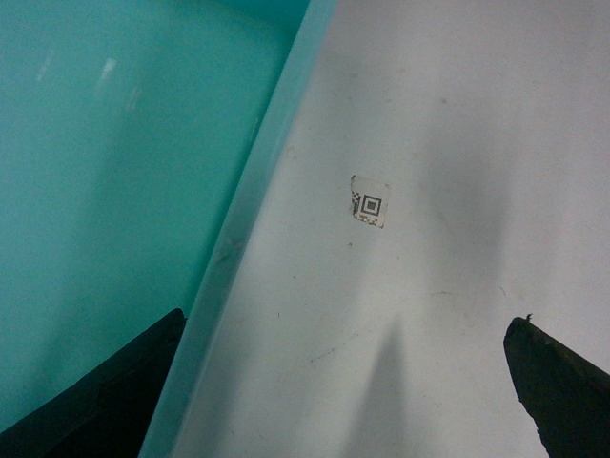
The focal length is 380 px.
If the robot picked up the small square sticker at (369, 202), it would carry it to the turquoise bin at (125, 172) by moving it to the left in the frame.
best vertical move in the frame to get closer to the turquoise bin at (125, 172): up
